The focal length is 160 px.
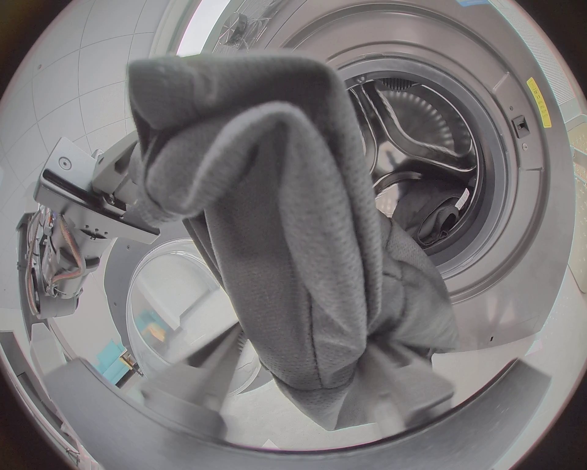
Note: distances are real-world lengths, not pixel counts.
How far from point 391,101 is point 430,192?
26.0cm

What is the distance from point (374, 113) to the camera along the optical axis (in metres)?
0.32

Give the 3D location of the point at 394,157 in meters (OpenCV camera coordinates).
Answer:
(0.269, -0.206, 0.356)

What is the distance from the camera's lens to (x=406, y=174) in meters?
0.36

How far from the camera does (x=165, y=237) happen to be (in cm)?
23.4

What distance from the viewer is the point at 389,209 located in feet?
1.47

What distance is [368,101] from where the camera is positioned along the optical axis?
12.41 inches

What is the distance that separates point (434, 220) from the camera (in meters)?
0.19

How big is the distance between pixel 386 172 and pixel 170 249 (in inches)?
21.37

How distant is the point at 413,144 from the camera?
1.012 ft

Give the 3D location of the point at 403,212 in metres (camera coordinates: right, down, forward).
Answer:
(0.220, -0.044, 0.280)

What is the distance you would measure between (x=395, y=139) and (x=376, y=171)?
104 millimetres

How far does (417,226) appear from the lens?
0.750 ft

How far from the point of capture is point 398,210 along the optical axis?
294mm

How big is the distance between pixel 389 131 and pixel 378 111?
0.195 ft

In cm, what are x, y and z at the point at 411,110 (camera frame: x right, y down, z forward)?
(28.8, -30.3, 26.7)
